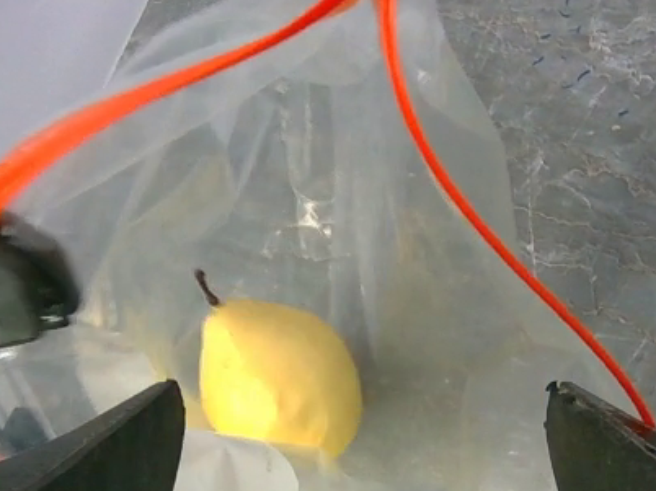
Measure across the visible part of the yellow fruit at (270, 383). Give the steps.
Physical span ≈ 6.8 cm
Opposite edges: (259, 439), (287, 305)
Span in pixels = √((287 - 259)² + (439 - 305)²) = 137 px
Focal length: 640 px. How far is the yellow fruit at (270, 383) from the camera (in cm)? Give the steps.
Depth = focal length · physical span / span in pixels = 640 · 6.8 / 137 = 31.8 cm
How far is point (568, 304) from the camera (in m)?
0.300
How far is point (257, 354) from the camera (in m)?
0.304
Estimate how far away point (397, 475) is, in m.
0.337
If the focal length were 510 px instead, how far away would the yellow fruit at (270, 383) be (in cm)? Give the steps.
Depth = focal length · physical span / span in pixels = 510 · 6.8 / 137 = 25.3 cm
